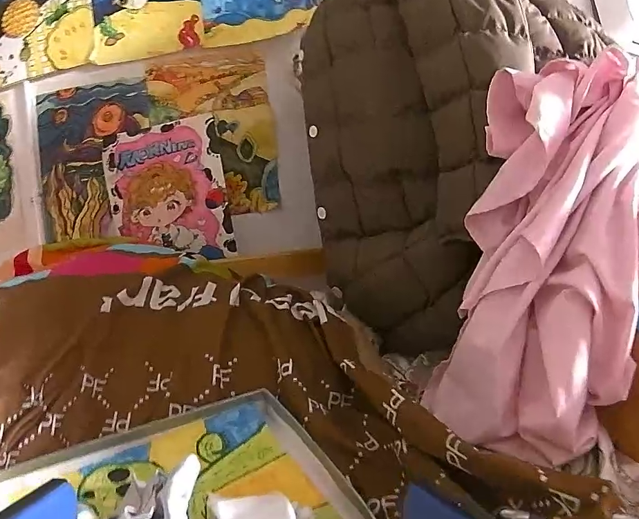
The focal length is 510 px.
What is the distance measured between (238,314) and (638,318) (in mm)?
489

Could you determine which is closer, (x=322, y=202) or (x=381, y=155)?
(x=381, y=155)

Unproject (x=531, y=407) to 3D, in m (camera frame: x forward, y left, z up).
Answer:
(0.394, -0.182, -0.115)

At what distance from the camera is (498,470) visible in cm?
34.4

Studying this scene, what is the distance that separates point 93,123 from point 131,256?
0.41 meters

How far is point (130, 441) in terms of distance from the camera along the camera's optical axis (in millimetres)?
516

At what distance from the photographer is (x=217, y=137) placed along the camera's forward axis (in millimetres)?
1074

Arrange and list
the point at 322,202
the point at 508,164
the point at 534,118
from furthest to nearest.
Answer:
the point at 322,202
the point at 508,164
the point at 534,118

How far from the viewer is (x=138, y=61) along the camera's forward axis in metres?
1.03

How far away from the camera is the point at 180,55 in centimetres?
104.4

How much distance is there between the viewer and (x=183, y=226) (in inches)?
42.29

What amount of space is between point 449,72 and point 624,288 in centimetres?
37.3

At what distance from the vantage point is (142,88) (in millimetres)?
1035

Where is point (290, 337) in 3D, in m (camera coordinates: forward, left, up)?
(0.657, 0.038, -0.101)

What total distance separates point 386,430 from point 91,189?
0.84 metres

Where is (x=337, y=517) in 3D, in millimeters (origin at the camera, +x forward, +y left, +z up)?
(436, -23, -238)

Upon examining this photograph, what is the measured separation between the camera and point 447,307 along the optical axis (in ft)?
2.19

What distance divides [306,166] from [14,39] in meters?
0.74

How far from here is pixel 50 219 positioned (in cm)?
101.9

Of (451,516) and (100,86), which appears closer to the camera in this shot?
(451,516)

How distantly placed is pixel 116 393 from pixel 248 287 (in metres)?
0.25

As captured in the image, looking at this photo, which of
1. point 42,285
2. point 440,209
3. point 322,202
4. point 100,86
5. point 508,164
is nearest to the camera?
point 508,164

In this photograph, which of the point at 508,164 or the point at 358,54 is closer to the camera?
the point at 508,164
